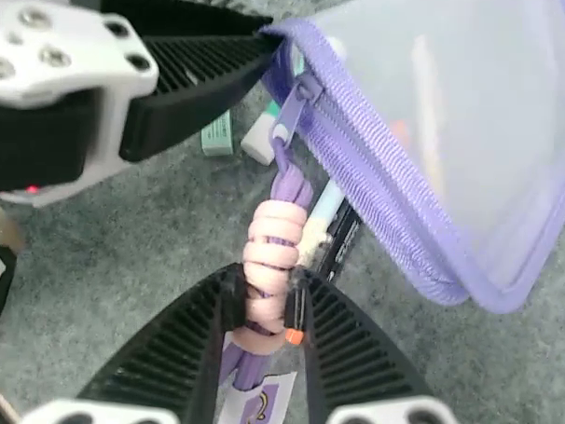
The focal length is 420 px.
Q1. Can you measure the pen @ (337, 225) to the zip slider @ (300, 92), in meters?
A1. The distance is about 0.104 m.

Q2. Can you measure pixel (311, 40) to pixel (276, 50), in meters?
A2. The distance is about 0.015 m.

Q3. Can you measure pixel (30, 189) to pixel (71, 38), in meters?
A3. The distance is about 0.039 m.

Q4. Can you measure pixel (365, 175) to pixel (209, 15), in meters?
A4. The distance is about 0.075 m.

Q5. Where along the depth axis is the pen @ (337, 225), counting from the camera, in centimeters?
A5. 23.5 cm from the camera.

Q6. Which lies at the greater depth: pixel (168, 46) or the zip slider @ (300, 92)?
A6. I think the zip slider @ (300, 92).

